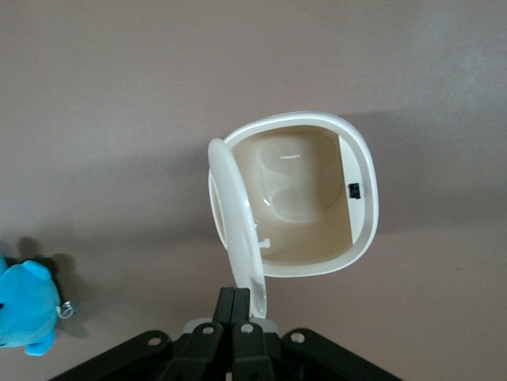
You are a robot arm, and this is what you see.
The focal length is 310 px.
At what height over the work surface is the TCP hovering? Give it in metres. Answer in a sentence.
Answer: The drop is 0.230 m.
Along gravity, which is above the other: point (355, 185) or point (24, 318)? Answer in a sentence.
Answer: Point (355, 185) is higher.
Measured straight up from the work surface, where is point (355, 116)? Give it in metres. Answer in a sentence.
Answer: It's 0.000 m up.
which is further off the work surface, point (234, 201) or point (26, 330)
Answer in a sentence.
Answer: It's point (234, 201).
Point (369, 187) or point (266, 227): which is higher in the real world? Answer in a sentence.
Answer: Point (369, 187) is higher.
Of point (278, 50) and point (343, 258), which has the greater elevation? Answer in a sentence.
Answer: Point (343, 258) is higher.
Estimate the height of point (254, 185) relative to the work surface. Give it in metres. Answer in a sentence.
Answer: Its height is 0.020 m.
